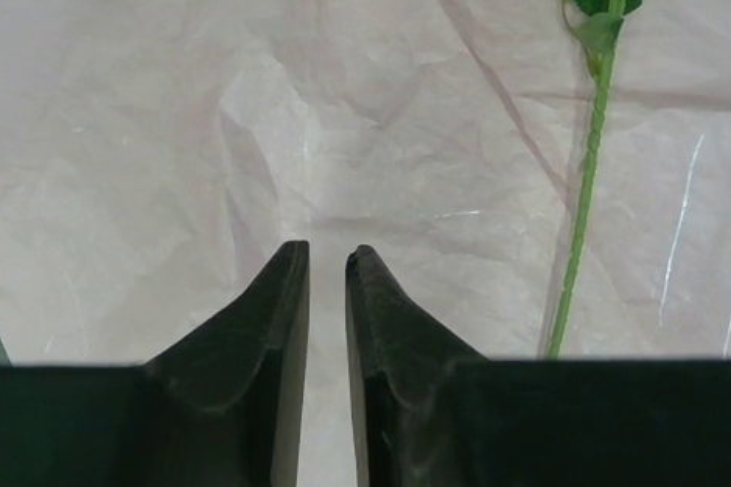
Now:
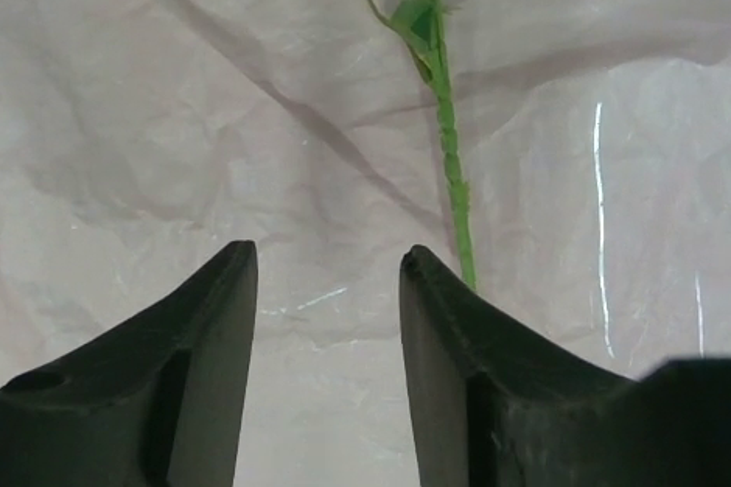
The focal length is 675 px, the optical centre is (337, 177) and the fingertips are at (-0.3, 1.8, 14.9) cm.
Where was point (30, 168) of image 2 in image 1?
[273, 39]
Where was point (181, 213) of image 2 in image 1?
[371, 115]
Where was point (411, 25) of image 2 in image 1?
[600, 31]
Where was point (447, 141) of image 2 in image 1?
[595, 128]
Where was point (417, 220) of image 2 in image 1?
[548, 177]
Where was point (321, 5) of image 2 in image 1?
[524, 6]
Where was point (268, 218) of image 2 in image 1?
[436, 140]
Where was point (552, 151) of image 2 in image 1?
[660, 158]
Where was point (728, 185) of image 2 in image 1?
out of view
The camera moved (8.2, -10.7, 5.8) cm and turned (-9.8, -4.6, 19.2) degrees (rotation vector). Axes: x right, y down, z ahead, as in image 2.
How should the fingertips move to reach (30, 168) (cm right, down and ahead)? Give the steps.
In image 1: (273, 39)
Lens distortion: small
With the camera's turn undone = (273, 39) rotated by (9.8, 4.6, -19.2) degrees = (262, -62)
Disparity in x = 262 − 30 = 232 px
Pixels from centre = 262 − 337 = -75 px
Depth = (focal length × move right − pixels from centre × move ahead) ÷ disparity = (675 × 8.2 − (-75) × 5.8) ÷ 232 = (5535 − (-435)) ÷ 232 = 5970 ÷ 232 = 25.7 cm
Right of the camera = (x − centre x) × depth ÷ focal length = (30 − 337) × 25.7 ÷ 675 = -11.7 cm
Down from the camera = (y − centre y) × depth ÷ focal length = (168 − 177) × 25.7 ÷ 675 = -0.3 cm
Offset = (right, down, depth) − fingertips = (-11.7, -0.3, 25.7) − (-0.3, 1.8, 14.9) = (-11.4, -2.1, 10.8) cm
Between the fingers? no
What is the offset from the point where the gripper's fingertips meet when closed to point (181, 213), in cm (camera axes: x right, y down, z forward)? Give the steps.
In image 1: (371, 115)
Lens distortion: small
With the camera's turn undone = (371, 115) rotated by (9.8, 4.6, -19.2) degrees = (384, -20)
Disparity in y = -20 − 213 = -233 px
Pixels from centre = -20 − 177 = -197 px
Depth = (focal length × move down − pixels from centre × move ahead) ÷ disparity = (675 × (-10.7) − (-197) × 5.8) ÷ (-233) = (-7222.5 − (-1142.6)) ÷ (-233) = -6079.9 ÷ (-233) = 26.1 cm
Right of the camera = (x − centre x) × depth ÷ focal length = (181 − 337) × 26.1 ÷ 675 = -6.0 cm
Down from the camera = (y − centre y) × depth ÷ focal length = (213 − 177) × 26.1 ÷ 675 = 1.4 cm
Offset = (right, down, depth) − fingertips = (-6.0, 1.4, 26.1) − (-0.3, 1.8, 14.9) = (-5.7, -0.4, 11.2) cm
Between the fingers? no
